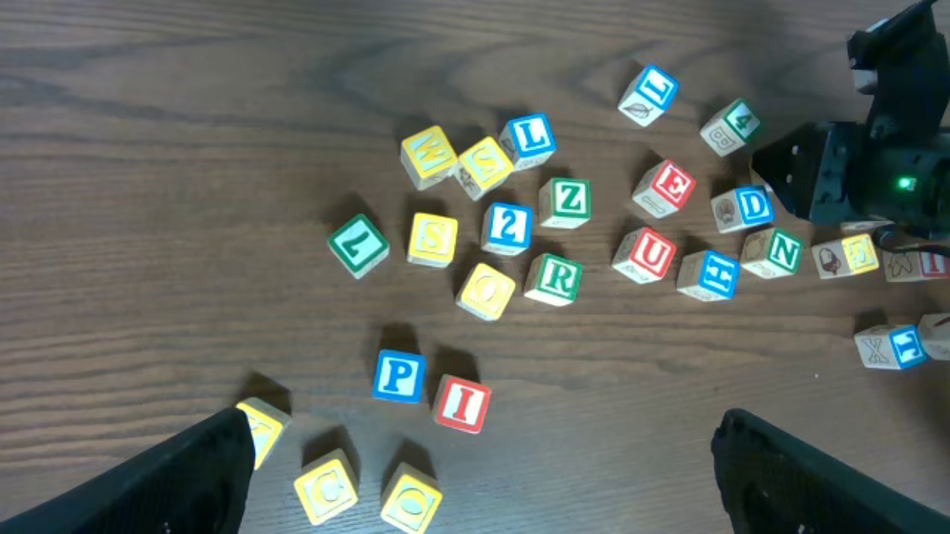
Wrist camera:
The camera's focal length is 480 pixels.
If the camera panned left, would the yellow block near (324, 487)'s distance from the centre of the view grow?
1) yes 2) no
2

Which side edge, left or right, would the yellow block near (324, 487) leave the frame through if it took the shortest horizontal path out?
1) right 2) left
2

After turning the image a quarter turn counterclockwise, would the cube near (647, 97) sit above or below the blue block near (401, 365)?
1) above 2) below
1

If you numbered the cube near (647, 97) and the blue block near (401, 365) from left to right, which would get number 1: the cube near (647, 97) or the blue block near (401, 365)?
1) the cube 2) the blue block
2

